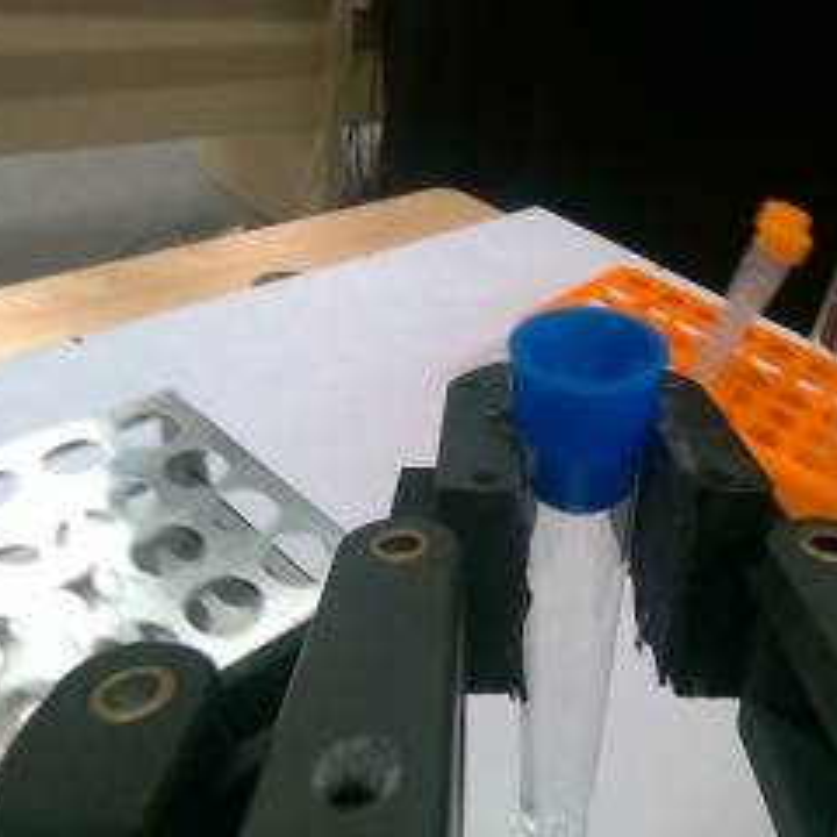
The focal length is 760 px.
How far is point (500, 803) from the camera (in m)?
0.236
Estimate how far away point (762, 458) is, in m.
0.327
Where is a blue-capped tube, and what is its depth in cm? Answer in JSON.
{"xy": [587, 353], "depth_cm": 9.5}
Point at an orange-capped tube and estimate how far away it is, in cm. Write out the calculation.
Location: (782, 242)
Edges: (720, 372), (795, 207)
Size in the image = √((795 - 720)² + (372 - 207)²) = 181 px
Actual size ≈ 8.1 cm
Distance from the camera = focal length · actual size / size in the image = 760 · 8.1 / 181 = 34.0 cm
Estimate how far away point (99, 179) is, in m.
2.117
